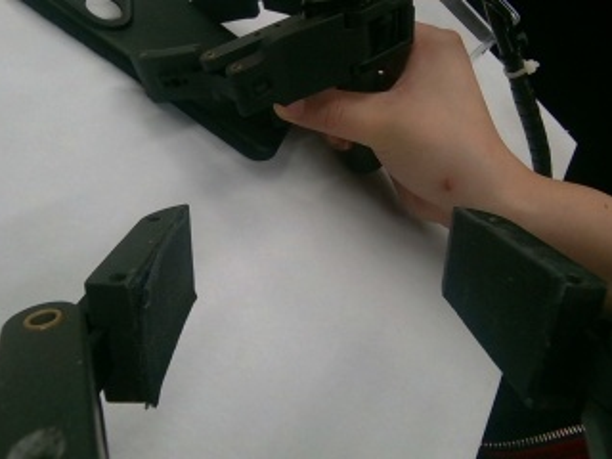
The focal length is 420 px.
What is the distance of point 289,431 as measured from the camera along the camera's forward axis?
0.550 feet

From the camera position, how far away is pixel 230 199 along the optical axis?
0.21 metres

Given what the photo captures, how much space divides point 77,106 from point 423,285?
0.21 meters

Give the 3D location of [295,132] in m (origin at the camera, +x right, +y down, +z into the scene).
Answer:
(-0.007, -0.060, 0.257)

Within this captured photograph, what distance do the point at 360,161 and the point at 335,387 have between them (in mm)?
136

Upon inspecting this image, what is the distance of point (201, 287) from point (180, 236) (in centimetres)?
9.0

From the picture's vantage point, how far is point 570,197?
0.21 meters

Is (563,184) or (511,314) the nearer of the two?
(511,314)

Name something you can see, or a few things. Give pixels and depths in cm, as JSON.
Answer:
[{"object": "case", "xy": [236, 129], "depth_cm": 21.8}]

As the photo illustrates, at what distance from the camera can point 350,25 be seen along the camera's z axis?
0.578ft

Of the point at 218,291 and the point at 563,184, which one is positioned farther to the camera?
the point at 563,184

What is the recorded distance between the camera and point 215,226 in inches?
7.64

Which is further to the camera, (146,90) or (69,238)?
(146,90)

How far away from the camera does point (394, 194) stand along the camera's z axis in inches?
11.14

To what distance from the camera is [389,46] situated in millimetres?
188

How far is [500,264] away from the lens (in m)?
0.09

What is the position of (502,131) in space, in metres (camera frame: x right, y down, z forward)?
(0.199, -0.100, 0.436)
